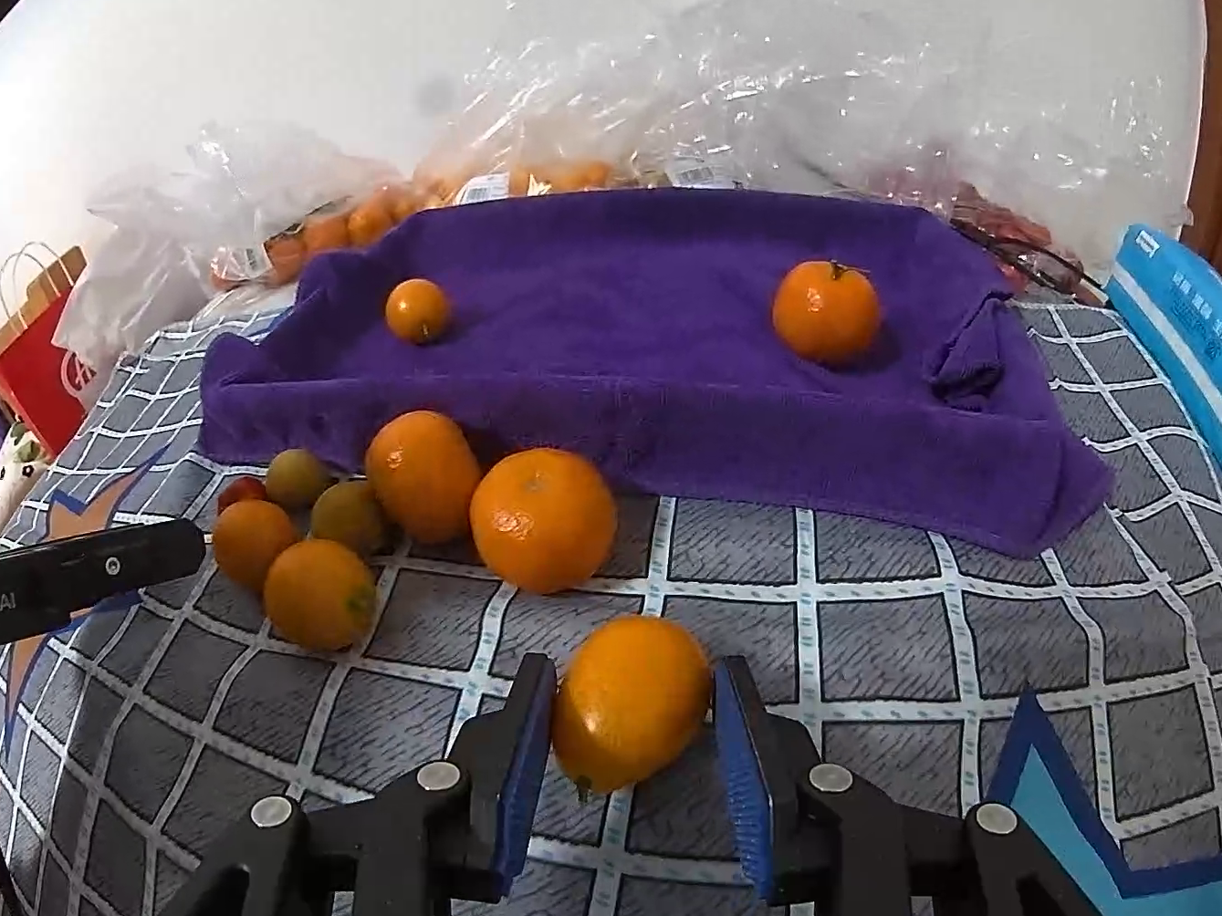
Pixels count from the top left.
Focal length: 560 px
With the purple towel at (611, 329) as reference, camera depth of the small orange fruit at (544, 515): closer.
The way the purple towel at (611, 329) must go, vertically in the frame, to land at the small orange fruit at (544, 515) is down.
